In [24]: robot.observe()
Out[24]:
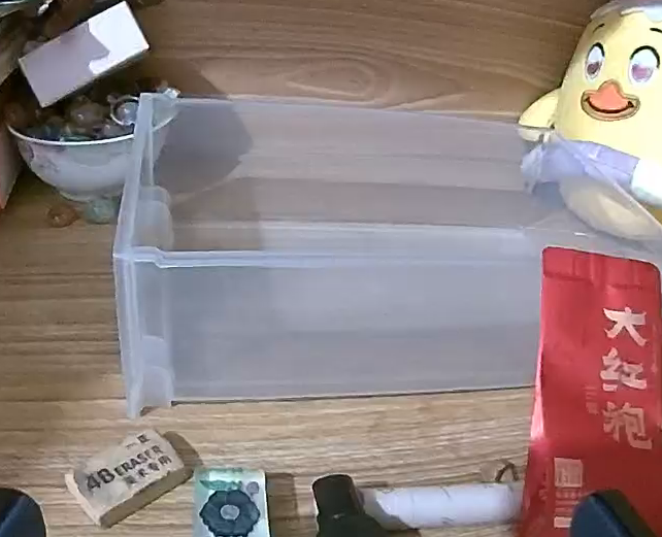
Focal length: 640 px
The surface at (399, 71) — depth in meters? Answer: roughly 0.467 meters
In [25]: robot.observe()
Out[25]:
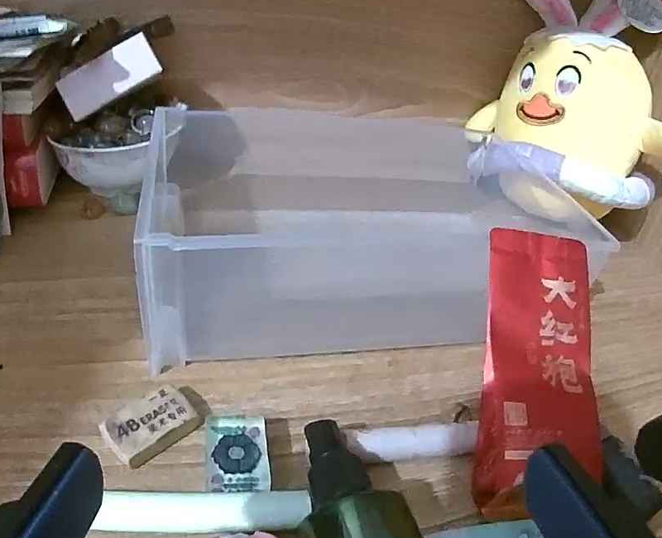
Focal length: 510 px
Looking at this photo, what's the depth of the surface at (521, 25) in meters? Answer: roughly 0.448 meters
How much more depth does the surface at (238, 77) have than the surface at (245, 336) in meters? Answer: roughly 0.176 meters
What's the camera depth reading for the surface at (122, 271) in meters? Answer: roughly 0.297 meters
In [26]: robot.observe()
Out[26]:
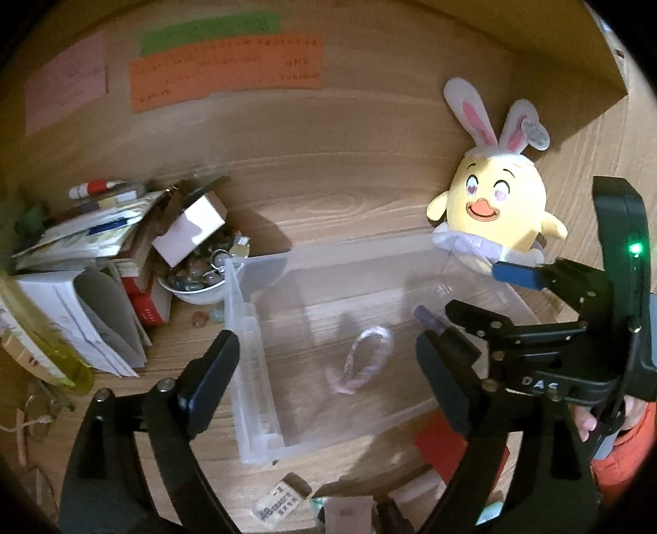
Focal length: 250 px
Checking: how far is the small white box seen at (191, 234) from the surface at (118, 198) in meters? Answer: roughly 0.092 meters
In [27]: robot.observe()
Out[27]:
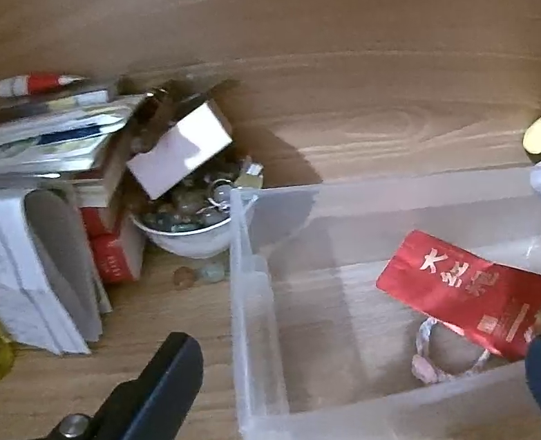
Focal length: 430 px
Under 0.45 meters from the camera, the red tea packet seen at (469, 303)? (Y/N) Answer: Y
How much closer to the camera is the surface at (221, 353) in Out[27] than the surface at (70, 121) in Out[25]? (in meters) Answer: 0.047 meters
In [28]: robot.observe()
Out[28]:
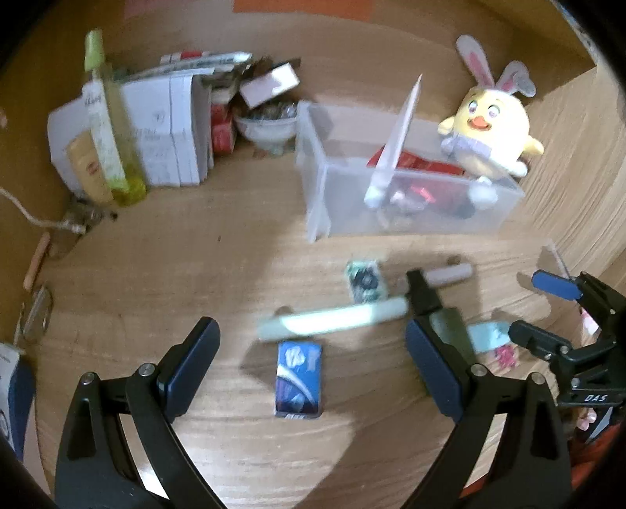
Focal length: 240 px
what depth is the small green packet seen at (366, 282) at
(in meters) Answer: roughly 0.179 meters
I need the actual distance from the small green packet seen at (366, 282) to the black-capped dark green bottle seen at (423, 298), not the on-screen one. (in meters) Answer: roughly 0.045 meters
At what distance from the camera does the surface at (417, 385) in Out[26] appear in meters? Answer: roughly 0.208 meters
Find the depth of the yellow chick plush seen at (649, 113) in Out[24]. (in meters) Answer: roughly 0.372 meters
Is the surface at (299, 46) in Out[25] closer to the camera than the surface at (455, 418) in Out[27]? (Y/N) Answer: N
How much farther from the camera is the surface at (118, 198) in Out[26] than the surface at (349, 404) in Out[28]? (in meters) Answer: 0.046 meters
